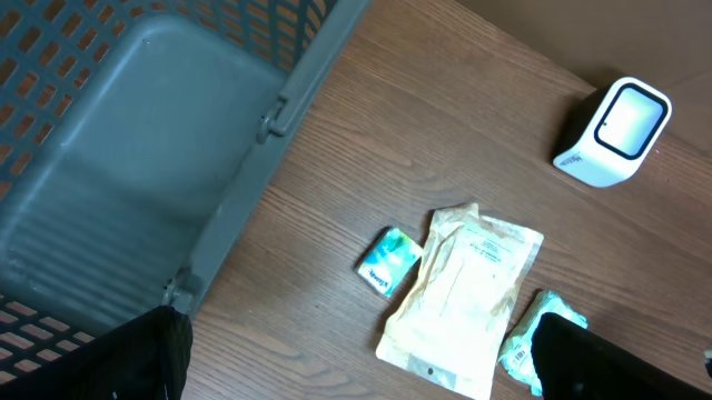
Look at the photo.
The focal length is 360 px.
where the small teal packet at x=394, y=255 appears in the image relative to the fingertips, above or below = above
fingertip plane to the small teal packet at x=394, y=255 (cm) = 30
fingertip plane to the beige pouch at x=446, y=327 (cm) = 25
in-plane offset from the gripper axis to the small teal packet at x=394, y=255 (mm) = right 45, then down 180
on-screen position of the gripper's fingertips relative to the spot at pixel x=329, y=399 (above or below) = above
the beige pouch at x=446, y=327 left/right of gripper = right
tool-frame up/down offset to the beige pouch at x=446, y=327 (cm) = down 26
